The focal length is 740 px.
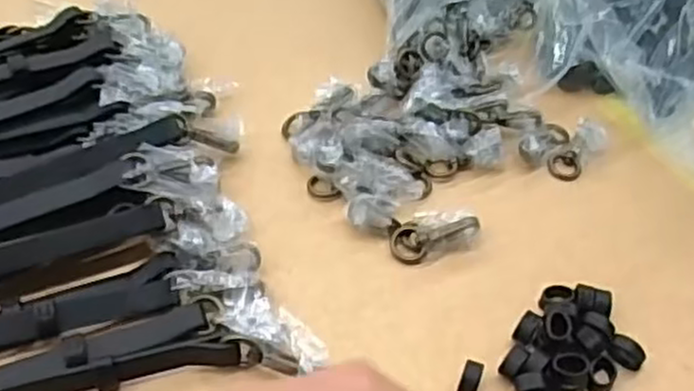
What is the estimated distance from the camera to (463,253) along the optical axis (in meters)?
0.463

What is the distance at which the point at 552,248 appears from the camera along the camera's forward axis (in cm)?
47.3

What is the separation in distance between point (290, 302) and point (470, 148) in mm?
172

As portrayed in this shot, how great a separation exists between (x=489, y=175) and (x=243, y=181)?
0.170 metres

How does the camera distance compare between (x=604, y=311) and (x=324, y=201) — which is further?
(x=324, y=201)

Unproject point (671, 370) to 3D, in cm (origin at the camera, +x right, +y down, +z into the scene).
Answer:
(18.6, 10.0, 41.7)

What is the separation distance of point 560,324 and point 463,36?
0.919 feet

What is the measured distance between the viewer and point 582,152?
1.731 ft

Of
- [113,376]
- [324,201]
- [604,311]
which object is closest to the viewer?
[113,376]

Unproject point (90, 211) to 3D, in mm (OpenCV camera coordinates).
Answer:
(-149, 9, 443)

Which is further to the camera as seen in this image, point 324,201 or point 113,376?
point 324,201

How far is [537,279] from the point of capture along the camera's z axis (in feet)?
1.484

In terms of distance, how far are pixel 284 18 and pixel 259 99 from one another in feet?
0.367

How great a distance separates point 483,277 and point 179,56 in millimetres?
271

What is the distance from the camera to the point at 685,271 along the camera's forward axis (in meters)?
0.471

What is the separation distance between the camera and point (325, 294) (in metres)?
0.437

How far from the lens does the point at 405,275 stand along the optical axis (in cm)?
45.1

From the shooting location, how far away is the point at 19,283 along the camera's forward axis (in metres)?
0.417

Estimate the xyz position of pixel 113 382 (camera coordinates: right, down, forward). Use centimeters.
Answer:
(-11.7, 9.3, 38.3)

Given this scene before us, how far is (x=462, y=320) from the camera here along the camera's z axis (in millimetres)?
429

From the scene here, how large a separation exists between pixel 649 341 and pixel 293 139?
262 millimetres

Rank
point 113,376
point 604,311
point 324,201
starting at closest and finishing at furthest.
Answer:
point 113,376 → point 604,311 → point 324,201
